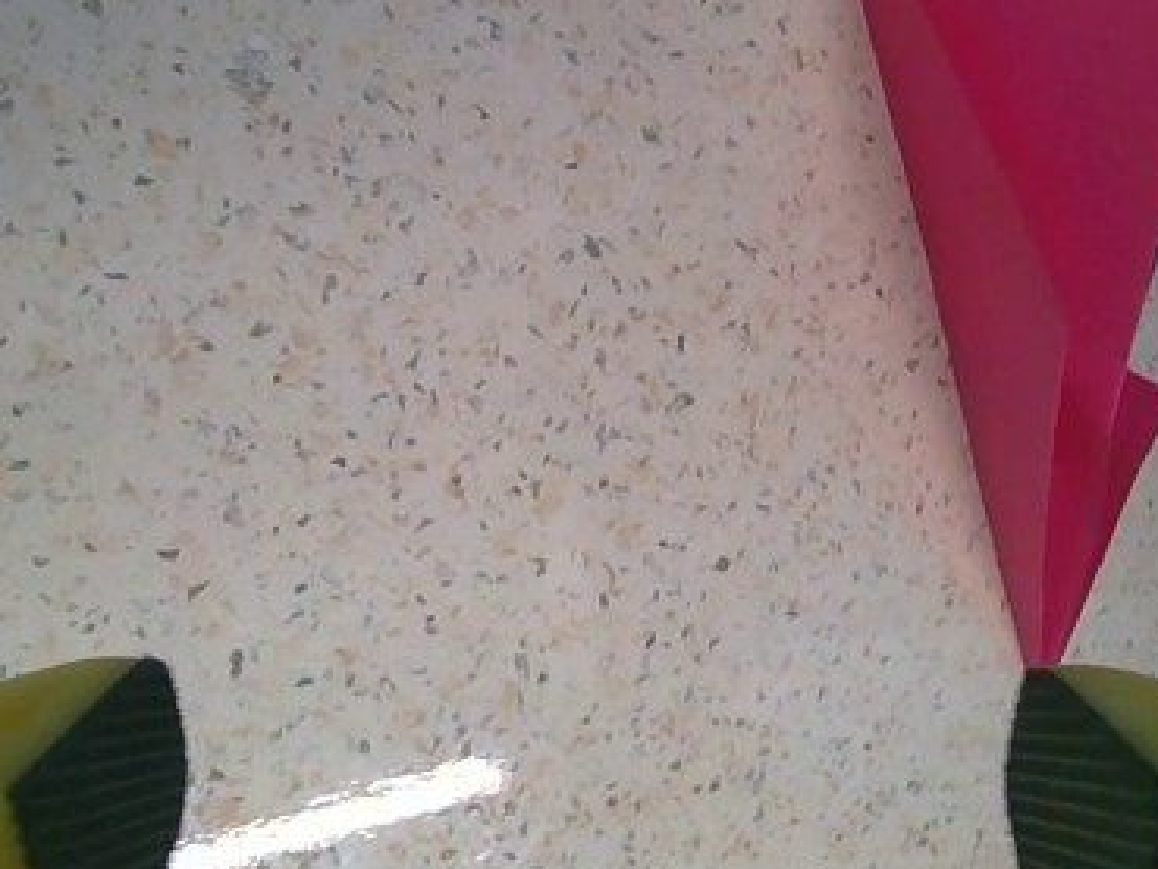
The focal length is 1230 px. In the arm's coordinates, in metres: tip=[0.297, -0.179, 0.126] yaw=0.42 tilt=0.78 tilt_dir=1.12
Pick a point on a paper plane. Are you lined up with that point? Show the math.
Paper plane: pixel (1040, 54)
Spot straight below the gripper: (137, 496)
Gap right in the image ~ 0.172 m
Gap up in the image ~ 0.081 m
Image right, in the arm's axes = (cos(yaw), sin(yaw)) = (cos(0.42), sin(0.42)) = (0.913, 0.408)
Image up, in the arm's axes = (-sin(yaw), cos(yaw)) = (-0.408, 0.913)
Move = gap right * image right + gap up * image up = 0.172 * (0.913, 0.408) + 0.081 * (-0.408, 0.913) = (0.124, 0.144) m
New position = tip + move = (0.297, -0.179) + (0.124, 0.144) = (0.421, -0.035) m
Length of the move = sqrt(0.124**2 + 0.144**2) = 0.190 m
Lined up (within 0.02 m)? 0.190 >= 0.02, so no
